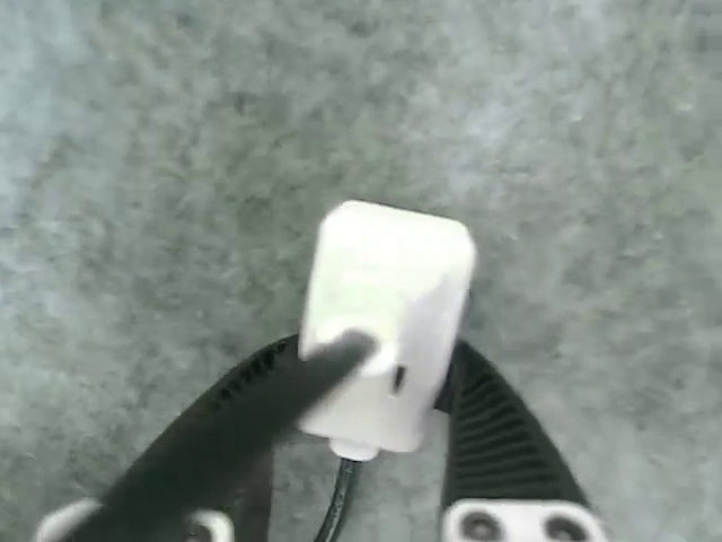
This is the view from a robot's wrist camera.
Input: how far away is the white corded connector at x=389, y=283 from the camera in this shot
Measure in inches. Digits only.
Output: 4.0
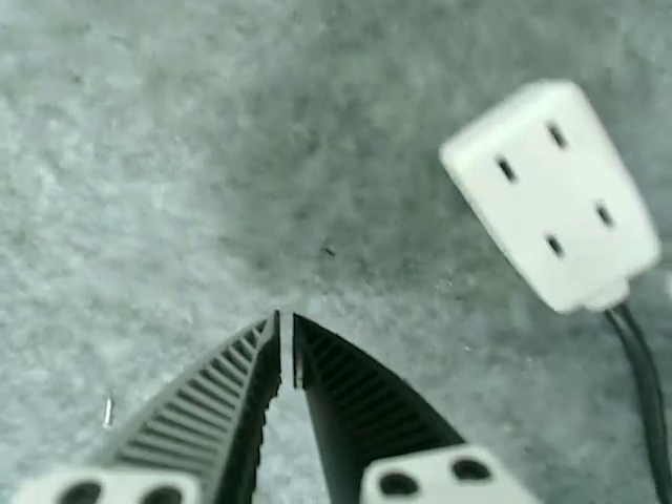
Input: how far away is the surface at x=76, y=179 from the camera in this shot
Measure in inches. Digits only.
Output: 4.4
